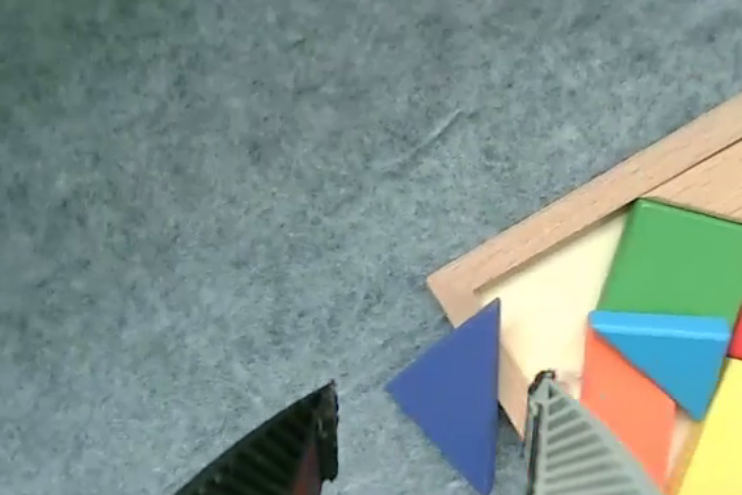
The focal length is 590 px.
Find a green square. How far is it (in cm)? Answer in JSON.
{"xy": [682, 261], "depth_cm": 16.3}
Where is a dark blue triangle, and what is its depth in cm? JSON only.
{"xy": [446, 390], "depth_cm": 17.5}
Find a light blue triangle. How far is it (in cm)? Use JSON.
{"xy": [679, 351], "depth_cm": 16.4}
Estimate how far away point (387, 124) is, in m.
0.177
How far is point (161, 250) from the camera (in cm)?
19.4
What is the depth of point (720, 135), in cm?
15.6
